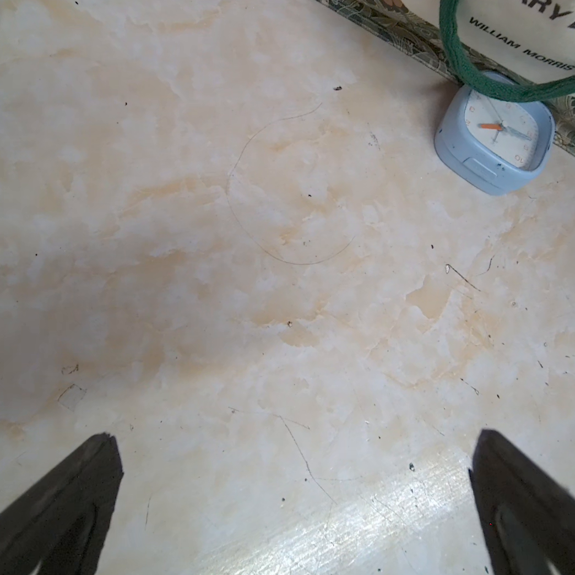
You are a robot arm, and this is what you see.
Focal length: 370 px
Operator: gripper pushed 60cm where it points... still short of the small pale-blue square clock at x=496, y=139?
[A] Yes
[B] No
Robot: B
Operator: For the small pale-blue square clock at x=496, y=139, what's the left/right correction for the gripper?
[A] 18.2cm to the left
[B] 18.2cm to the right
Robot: B
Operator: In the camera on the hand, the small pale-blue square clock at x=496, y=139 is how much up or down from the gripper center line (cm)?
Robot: 2.0cm up.
